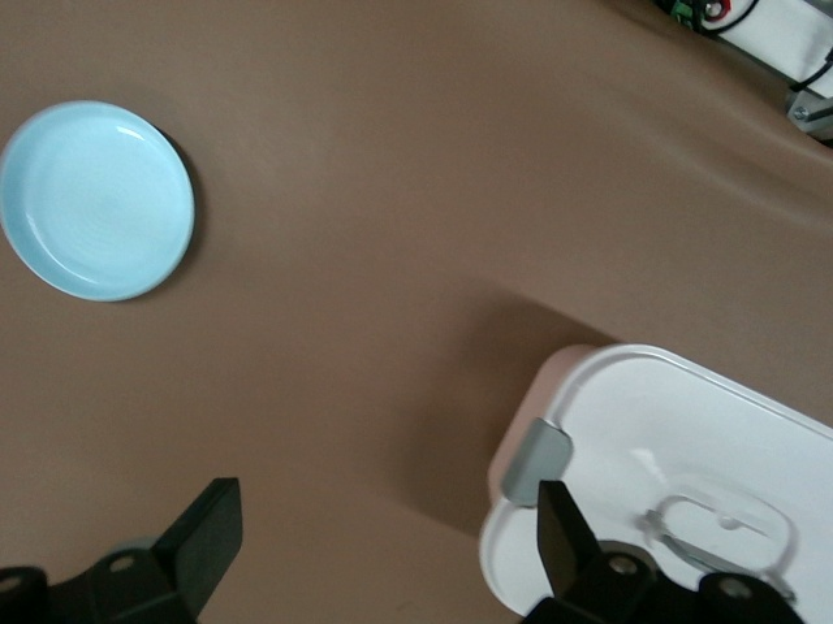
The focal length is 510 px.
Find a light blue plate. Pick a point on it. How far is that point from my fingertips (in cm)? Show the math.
Where the fingertips would meet: pixel (389, 508), depth ≈ 16.4 cm
Light blue plate: pixel (96, 198), depth ≈ 49.2 cm
Forward = object depth − fingertip depth = 49.2 − 16.4 = 32.8 cm
Right of the fingertips ≈ -30.8 cm
Down from the fingertips ≈ -18.0 cm
Total distance = √(forward² + right² + down²) = √(32.8² + (-30.8)² + (-18.0)²) = 48.5 cm
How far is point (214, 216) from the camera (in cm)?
49.9
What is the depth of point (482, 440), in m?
0.534
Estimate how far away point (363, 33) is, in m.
0.478
